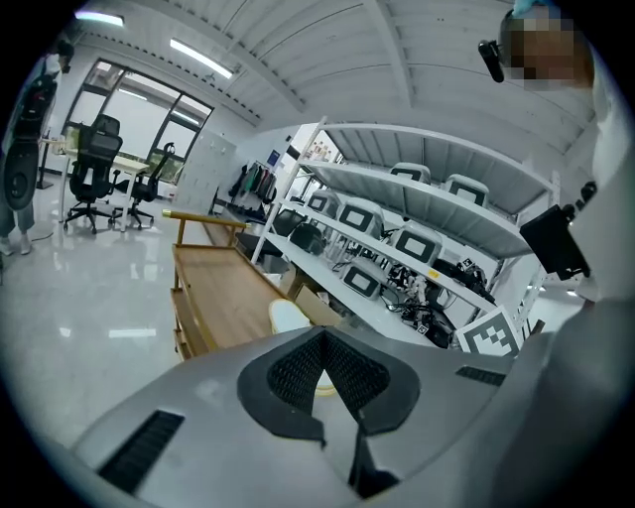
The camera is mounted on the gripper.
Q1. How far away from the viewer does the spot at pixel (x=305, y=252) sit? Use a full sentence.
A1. The range from the camera to the spot at pixel (x=305, y=252) is 1439 mm.

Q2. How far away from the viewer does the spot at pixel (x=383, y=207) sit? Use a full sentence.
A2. The range from the camera to the spot at pixel (x=383, y=207) is 1423 mm.

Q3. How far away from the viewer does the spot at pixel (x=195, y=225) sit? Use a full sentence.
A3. The range from the camera to the spot at pixel (x=195, y=225) is 2224 mm.

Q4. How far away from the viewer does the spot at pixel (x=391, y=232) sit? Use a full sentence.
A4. The range from the camera to the spot at pixel (x=391, y=232) is 1018 mm.

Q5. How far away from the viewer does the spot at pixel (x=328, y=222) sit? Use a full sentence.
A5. The range from the camera to the spot at pixel (x=328, y=222) is 1025 mm.

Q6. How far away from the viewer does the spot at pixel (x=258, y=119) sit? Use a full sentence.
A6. The range from the camera to the spot at pixel (x=258, y=119) is 2967 mm.

